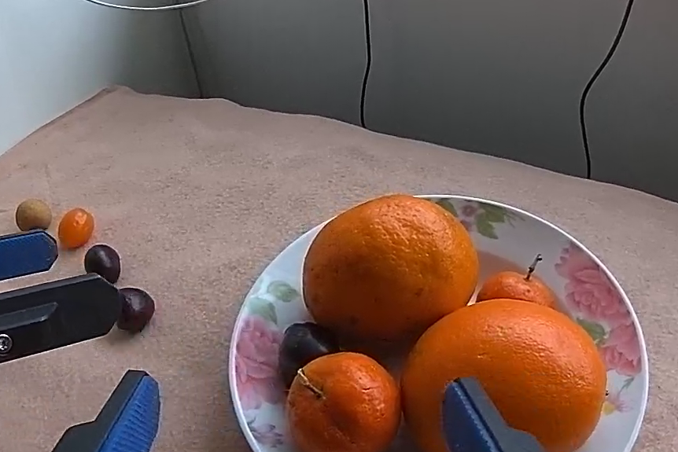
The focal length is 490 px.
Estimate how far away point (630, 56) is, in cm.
31.9
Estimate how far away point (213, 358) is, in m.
0.237
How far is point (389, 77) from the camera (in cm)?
46.8
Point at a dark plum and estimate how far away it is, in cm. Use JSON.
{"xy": [303, 343], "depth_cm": 18.5}
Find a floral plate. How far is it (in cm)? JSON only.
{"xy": [620, 310], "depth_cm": 18.1}
